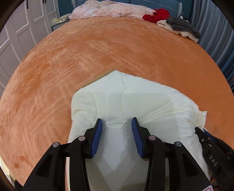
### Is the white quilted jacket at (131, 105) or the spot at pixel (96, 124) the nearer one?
It's the spot at pixel (96, 124).

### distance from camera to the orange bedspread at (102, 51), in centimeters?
Somewhere near 29.4 cm.

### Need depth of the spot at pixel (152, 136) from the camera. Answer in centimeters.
Depth: 7.7 cm.

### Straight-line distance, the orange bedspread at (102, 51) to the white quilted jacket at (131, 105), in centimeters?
Roughly 25.9 cm.

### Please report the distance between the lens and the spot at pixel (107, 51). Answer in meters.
0.295 m, roughly.

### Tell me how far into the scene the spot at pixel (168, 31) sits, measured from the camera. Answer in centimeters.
57.8 cm from the camera.

